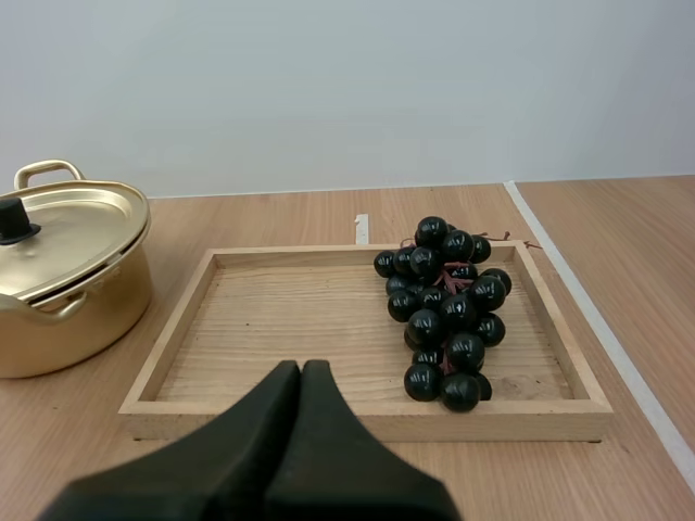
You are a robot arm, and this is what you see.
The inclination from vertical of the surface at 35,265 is 82 degrees.
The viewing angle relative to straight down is 54 degrees.
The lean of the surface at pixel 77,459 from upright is 90 degrees.
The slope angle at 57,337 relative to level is 75 degrees.
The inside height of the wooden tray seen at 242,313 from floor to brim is 1.6 cm.
